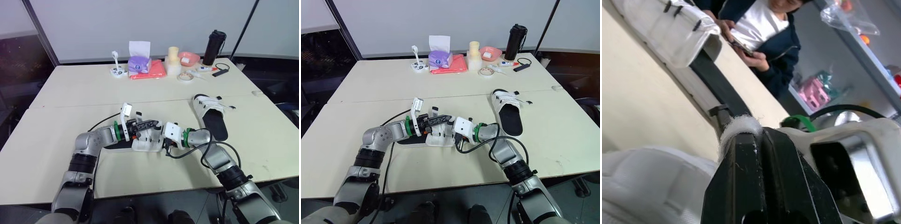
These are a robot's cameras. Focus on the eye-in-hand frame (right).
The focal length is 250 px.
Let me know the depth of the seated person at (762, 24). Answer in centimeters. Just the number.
114.6
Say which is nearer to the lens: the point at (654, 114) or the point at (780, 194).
point at (780, 194)
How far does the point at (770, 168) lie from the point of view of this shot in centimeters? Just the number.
7.2
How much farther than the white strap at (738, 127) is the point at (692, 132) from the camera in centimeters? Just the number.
17.9
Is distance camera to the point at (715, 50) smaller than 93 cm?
Yes.
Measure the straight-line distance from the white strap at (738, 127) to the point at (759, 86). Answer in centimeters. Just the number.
58.3
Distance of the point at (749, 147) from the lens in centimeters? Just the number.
7.5
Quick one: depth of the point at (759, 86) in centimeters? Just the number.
66.9
